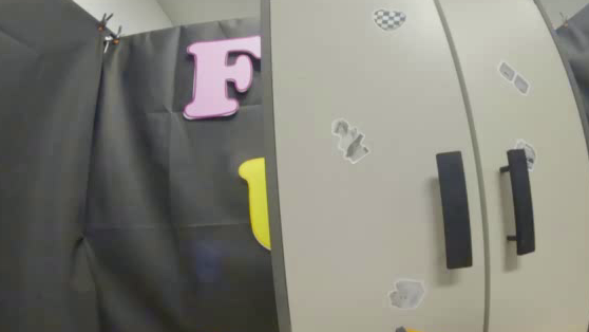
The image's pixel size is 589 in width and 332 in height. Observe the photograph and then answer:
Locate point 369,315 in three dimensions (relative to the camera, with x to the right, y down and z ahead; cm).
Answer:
(9.8, 22.5, 40.0)

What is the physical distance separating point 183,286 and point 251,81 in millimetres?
818

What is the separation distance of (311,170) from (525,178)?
11.59 inches

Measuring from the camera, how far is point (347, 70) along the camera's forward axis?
470 millimetres

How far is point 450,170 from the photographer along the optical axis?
39.1 centimetres

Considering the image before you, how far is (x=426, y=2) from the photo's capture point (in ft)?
1.568

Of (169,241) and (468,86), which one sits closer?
(468,86)

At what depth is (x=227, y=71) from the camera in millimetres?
1176

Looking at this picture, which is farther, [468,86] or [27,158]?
[27,158]

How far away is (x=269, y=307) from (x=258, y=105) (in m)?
0.758

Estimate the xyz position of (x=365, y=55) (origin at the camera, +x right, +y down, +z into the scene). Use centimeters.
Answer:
(10.5, -18.7, 47.1)

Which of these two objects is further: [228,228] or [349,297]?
[228,228]

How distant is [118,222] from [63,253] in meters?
0.230

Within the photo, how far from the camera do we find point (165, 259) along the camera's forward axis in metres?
0.986

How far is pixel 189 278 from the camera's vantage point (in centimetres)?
97.7

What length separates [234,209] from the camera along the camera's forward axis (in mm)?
1042

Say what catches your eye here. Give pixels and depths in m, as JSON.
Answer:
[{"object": "shoe cabinet", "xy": [424, 195], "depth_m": 0.418}]

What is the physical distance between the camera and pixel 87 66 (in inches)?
41.69
